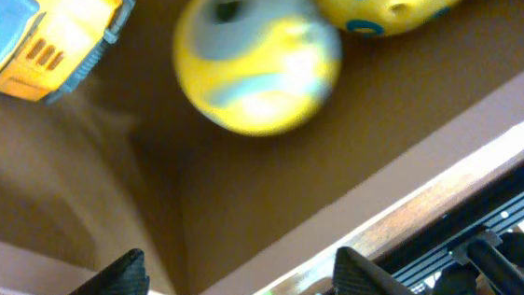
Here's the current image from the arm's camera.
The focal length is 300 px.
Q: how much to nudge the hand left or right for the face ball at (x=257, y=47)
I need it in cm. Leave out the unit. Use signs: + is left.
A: -0.5
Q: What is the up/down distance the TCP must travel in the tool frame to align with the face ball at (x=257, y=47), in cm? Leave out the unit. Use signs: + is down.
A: -6.1
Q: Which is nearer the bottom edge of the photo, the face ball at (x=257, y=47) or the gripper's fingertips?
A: the gripper's fingertips
